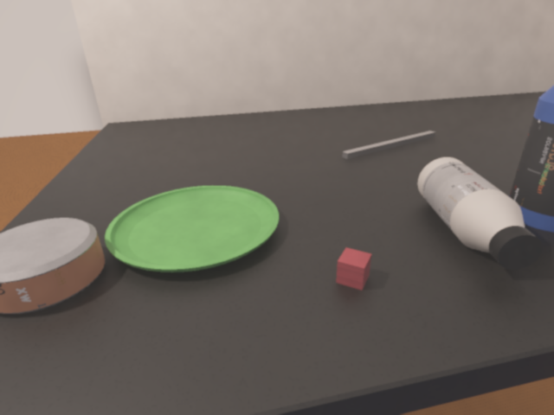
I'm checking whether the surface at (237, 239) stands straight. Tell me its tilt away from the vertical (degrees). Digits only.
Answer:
90
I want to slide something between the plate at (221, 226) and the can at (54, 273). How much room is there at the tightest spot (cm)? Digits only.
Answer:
0.4
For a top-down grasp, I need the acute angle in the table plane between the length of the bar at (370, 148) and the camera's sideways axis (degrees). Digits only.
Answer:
31
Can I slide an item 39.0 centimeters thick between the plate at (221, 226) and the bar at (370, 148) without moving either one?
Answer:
no
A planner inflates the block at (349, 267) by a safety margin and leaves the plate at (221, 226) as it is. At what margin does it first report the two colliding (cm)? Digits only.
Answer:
6.8
